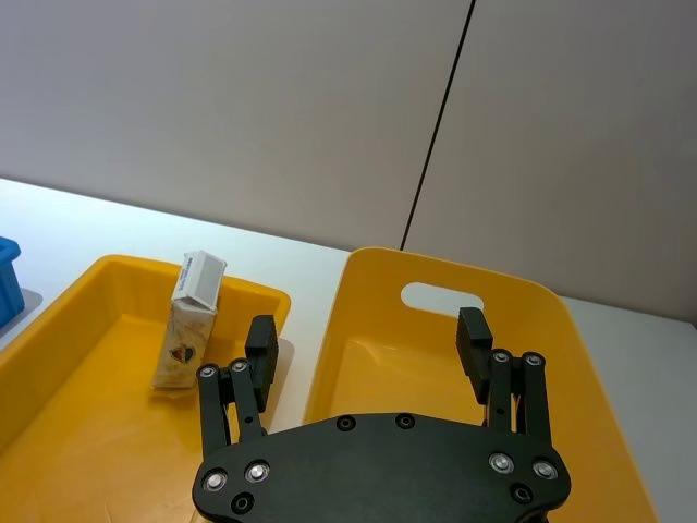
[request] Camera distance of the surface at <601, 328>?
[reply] 0.561 m.
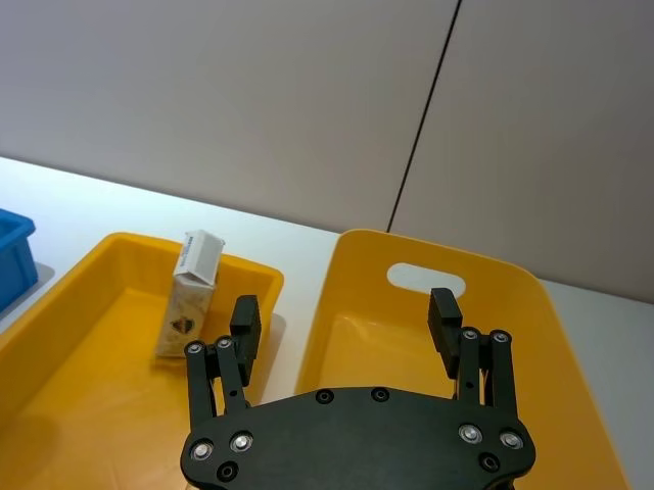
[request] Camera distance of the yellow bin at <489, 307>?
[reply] 0.419 m.
